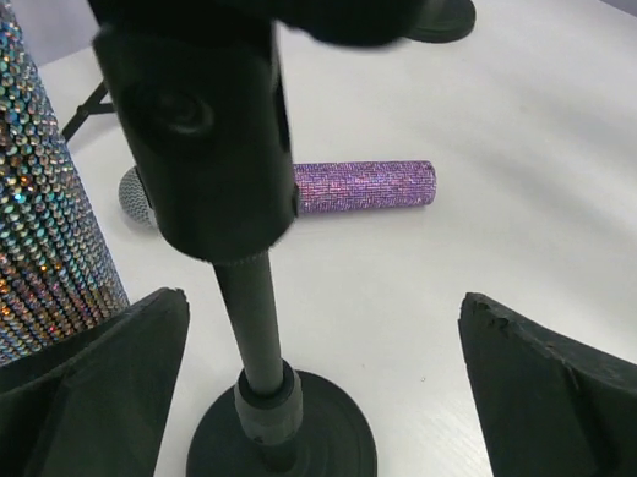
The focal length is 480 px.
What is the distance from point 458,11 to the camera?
0.549 meters

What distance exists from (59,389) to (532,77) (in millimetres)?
538

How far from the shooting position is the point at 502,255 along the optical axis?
36.9cm

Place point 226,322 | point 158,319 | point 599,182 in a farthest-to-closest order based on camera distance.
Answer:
point 599,182 > point 226,322 > point 158,319

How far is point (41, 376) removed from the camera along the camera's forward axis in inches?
3.26

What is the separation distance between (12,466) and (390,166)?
0.336 meters

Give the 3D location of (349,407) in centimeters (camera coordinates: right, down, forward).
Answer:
(1.9, 10.4, 29.3)

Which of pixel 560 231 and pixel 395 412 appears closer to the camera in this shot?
pixel 395 412

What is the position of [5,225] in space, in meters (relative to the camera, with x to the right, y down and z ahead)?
(-0.056, -0.002, 0.088)

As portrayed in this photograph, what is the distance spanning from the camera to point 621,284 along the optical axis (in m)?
0.355

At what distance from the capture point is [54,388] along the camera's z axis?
7.9 cm

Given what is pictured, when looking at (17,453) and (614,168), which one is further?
(614,168)

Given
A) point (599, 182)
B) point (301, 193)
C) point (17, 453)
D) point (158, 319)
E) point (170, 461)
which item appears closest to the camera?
point (17, 453)

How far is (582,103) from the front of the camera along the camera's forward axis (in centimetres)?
48.0

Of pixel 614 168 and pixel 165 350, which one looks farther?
pixel 614 168

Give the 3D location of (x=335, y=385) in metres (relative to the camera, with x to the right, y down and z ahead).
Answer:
(0.011, 0.093, 0.302)

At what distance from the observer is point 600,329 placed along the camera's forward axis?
33.3 centimetres

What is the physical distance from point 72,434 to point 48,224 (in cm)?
4.0

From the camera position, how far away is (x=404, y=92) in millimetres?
482

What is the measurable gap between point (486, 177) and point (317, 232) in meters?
0.160

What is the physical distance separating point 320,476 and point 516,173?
0.301m

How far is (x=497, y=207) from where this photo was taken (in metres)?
0.397

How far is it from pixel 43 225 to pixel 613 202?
436 mm
